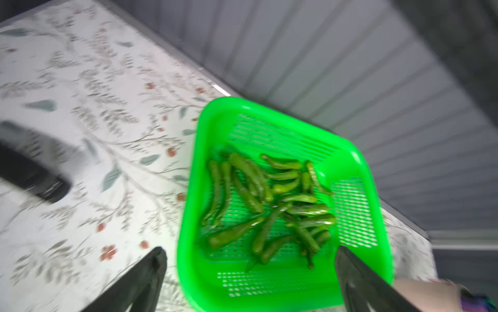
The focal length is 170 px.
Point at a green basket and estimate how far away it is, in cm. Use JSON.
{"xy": [279, 286], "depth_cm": 23.7}
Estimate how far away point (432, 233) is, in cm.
62.1
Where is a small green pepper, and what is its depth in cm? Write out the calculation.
Position in the image: (230, 234)
Endpoints: (209, 244), (263, 217)
Apparent span = √((263 - 209)² + (244 - 217)²) = 60 px
Real span ≈ 9.9 cm
Distance = focal length · real span / apparent span = 170 · 9.9 / 60 = 28.1 cm
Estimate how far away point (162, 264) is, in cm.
9.3
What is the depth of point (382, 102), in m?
0.346
